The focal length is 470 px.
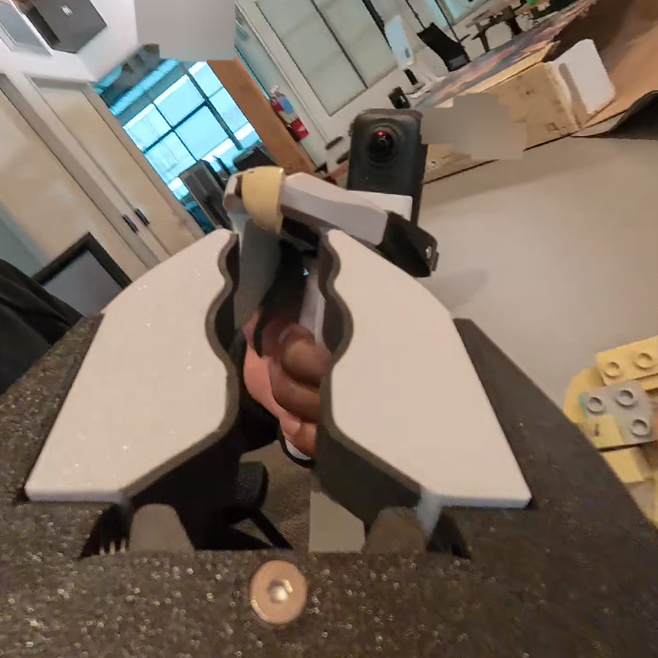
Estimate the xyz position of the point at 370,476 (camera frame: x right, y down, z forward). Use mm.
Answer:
(5, 21, 72)

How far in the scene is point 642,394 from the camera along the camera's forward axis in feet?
0.477

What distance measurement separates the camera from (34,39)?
3.220 metres

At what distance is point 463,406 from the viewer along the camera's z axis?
0.267ft

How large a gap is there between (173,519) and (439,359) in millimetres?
52

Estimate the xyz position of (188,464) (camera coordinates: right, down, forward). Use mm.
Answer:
(-21, 19, 68)

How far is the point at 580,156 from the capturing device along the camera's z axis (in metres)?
0.407

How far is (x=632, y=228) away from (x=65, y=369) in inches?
12.24

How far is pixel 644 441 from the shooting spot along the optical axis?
14.4 centimetres

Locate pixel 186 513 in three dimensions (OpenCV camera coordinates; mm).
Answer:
(-23, 28, 75)

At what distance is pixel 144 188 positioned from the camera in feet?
12.467

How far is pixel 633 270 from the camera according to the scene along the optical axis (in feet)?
0.851

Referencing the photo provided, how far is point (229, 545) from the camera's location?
0.342 metres

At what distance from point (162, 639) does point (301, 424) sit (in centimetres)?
17.5

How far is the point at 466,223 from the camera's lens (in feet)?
1.422
